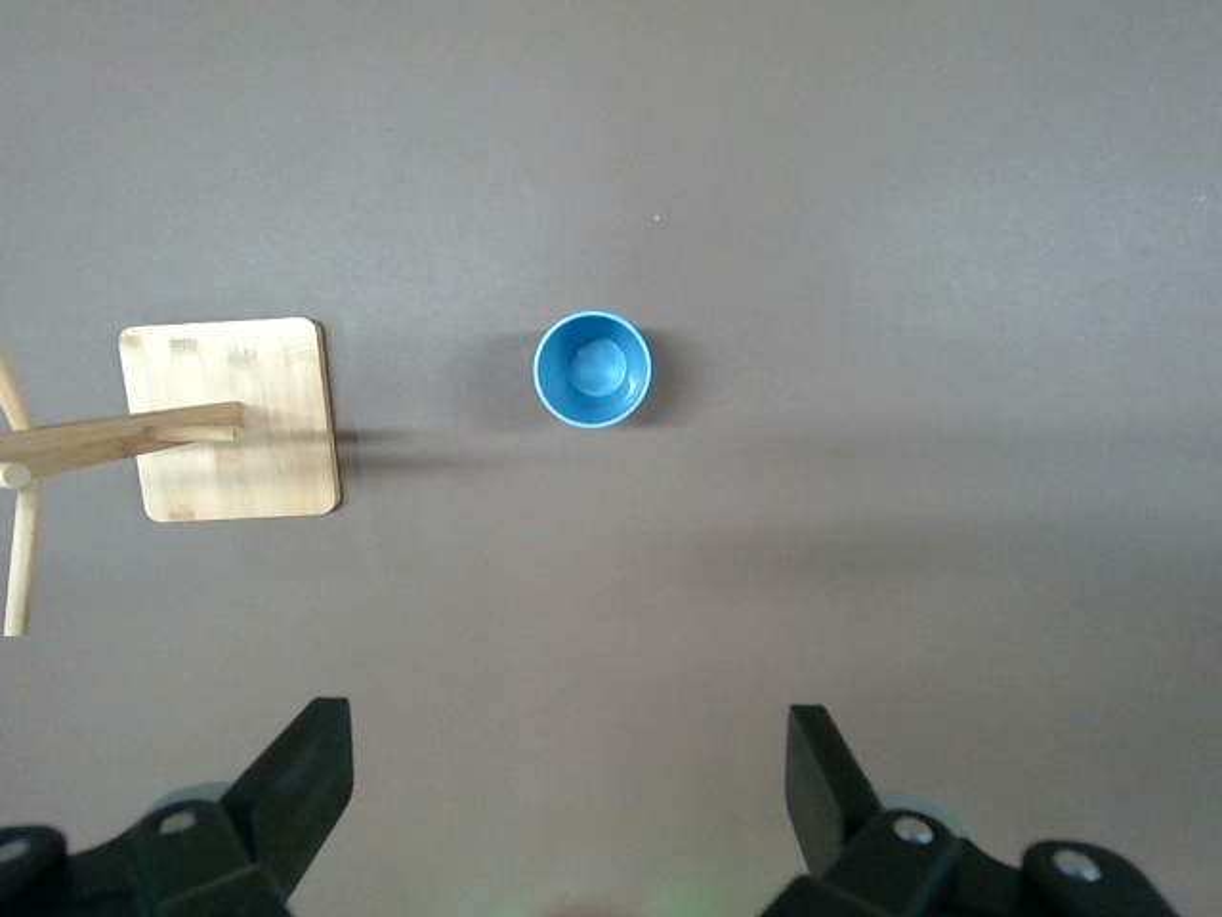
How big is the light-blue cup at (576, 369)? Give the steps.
True span: about 8.5 cm
Edges: (535, 369), (650, 369)
Apparent span = 650 - 535 = 115 px
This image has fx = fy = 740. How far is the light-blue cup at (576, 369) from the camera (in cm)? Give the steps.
Depth = focal length * true span / apparent span = 740 * 8.5 / 115 = 54.7 cm
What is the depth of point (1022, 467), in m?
0.619
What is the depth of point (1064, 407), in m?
0.611
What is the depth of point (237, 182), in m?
0.580
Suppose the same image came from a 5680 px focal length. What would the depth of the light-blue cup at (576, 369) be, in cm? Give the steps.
Depth = focal length * true span / apparent span = 5680 * 8.5 / 115 = 419.8 cm
